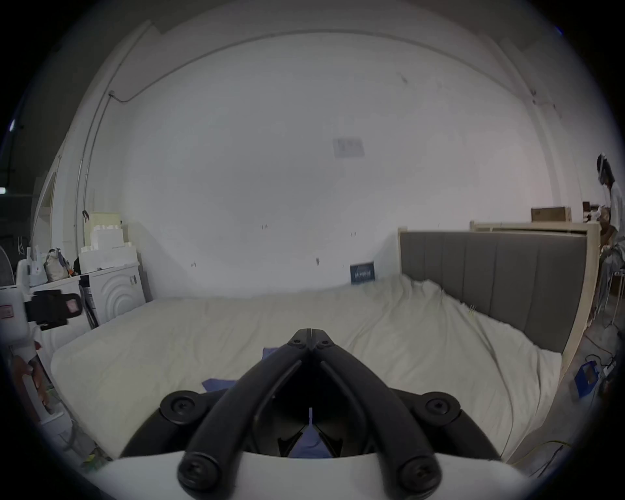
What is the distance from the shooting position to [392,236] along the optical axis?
1270 millimetres

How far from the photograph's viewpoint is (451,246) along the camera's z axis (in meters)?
0.630

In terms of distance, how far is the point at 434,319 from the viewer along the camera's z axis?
527 millimetres

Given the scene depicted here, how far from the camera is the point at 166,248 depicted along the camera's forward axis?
4.097 ft

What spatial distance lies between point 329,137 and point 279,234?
2.652ft

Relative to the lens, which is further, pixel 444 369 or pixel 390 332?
pixel 390 332

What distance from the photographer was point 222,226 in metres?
1.245

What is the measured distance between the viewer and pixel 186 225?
1.239 metres

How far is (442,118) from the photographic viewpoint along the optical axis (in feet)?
3.870

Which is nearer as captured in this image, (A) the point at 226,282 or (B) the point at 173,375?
(B) the point at 173,375

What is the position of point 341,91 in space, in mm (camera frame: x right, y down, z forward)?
(244, -1330, 1158)

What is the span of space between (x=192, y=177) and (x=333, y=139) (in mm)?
1139

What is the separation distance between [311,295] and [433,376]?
2.721 ft

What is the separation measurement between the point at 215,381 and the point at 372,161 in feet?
4.909

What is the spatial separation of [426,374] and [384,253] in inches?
40.28

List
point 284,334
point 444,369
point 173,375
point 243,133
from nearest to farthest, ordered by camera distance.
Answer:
1. point 444,369
2. point 173,375
3. point 284,334
4. point 243,133

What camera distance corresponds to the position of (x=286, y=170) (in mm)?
1221

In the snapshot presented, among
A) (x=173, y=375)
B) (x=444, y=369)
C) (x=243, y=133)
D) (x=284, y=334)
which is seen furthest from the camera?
(x=243, y=133)

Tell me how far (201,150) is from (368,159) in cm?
132.1

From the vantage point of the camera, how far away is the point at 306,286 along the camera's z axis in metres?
1.282

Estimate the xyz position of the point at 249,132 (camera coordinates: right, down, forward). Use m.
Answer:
(-0.491, -0.911, 1.185)

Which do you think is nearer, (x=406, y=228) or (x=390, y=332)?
(x=390, y=332)

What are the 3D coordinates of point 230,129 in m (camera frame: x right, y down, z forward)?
(-0.653, -0.963, 1.178)
